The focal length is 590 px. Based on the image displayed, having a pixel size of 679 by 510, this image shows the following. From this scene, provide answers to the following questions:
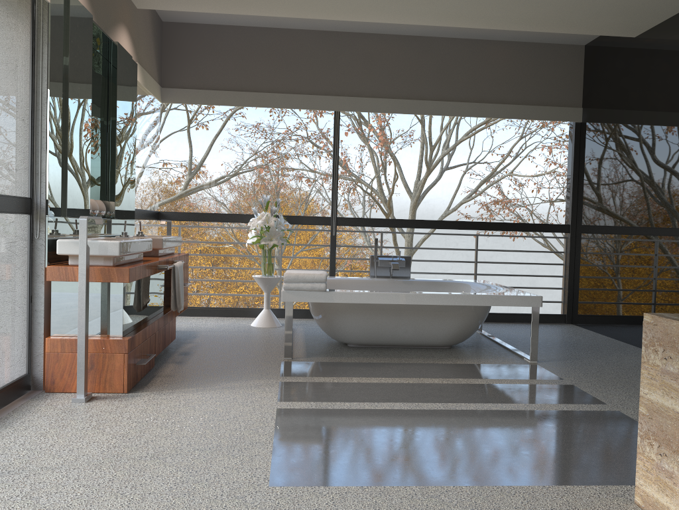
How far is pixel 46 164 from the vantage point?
328cm

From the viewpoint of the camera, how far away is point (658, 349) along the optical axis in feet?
6.64

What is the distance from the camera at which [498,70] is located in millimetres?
6231

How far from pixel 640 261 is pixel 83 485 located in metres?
4.75

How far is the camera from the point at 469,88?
20.4 ft

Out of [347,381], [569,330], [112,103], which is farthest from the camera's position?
[569,330]

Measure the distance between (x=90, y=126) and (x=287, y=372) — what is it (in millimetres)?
2078

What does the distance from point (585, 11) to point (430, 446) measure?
3.88m

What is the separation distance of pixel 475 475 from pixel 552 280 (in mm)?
6487

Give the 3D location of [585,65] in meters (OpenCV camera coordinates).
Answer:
(2.62, -1.95, 6.26)

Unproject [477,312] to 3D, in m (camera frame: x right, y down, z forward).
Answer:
(1.10, 0.50, 4.66)

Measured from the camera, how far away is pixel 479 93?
6227 millimetres

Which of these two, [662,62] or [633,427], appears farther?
[662,62]

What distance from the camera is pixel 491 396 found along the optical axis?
348cm

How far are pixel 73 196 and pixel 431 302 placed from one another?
8.30 ft

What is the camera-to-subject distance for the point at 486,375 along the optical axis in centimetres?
399

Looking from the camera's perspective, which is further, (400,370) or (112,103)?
(112,103)

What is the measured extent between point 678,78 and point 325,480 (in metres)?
4.35

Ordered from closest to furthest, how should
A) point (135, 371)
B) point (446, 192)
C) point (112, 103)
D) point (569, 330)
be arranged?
1. point (135, 371)
2. point (112, 103)
3. point (569, 330)
4. point (446, 192)

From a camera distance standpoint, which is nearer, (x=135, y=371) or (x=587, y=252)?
(x=135, y=371)

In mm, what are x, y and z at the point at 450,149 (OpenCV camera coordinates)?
(3556, -3177, 18827)

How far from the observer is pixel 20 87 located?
5475 millimetres

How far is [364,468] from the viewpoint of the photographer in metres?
2.38
